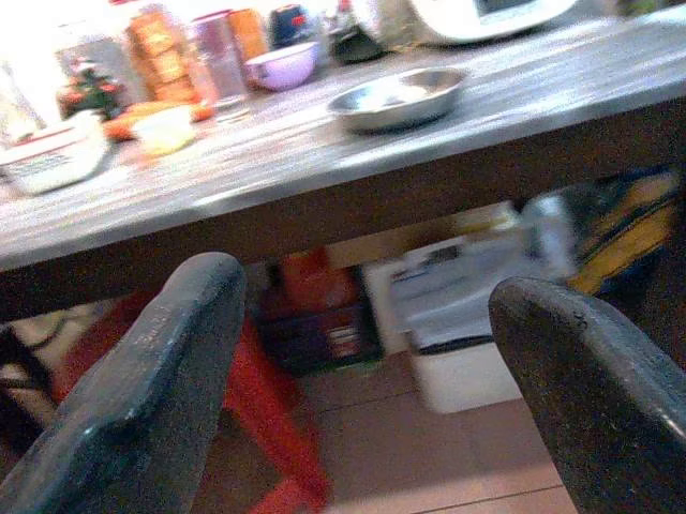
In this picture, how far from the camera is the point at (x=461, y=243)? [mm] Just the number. 975
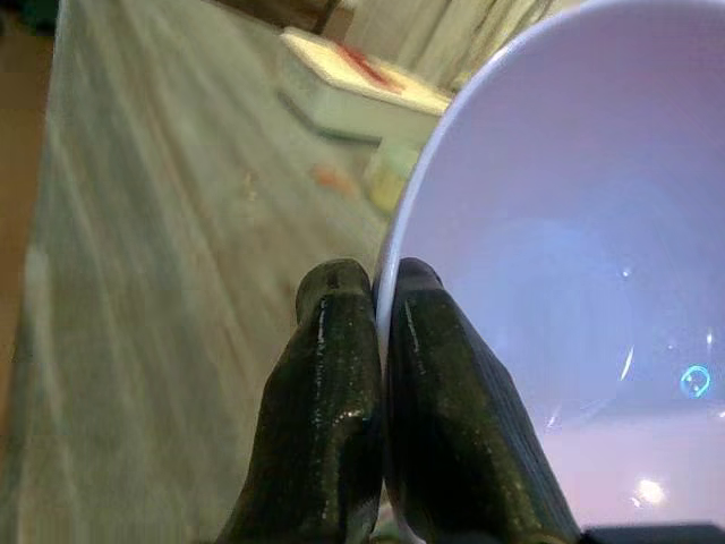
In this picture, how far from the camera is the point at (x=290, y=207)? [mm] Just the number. 309
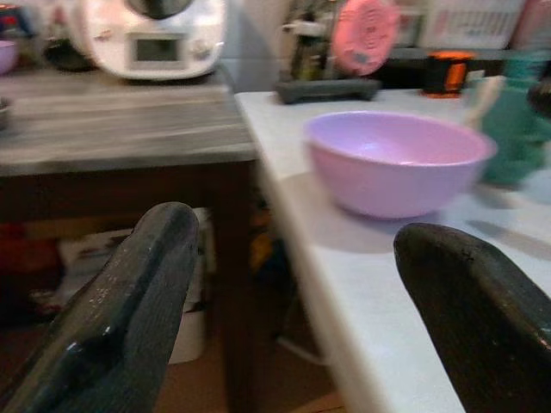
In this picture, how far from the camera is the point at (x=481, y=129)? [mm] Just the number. 331
